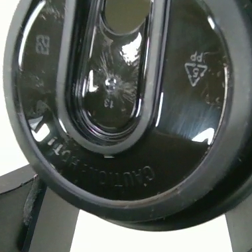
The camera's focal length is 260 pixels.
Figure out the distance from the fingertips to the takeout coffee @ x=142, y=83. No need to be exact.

9 cm

